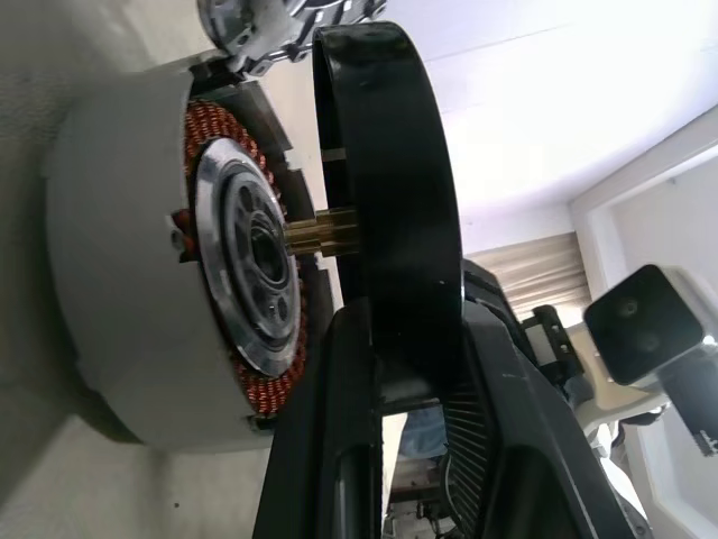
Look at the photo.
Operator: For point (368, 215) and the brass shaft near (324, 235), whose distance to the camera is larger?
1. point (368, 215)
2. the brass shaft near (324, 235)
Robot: 2
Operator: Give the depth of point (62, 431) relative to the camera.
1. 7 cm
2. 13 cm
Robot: 1
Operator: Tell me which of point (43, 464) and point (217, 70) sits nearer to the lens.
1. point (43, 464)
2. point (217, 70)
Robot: 1
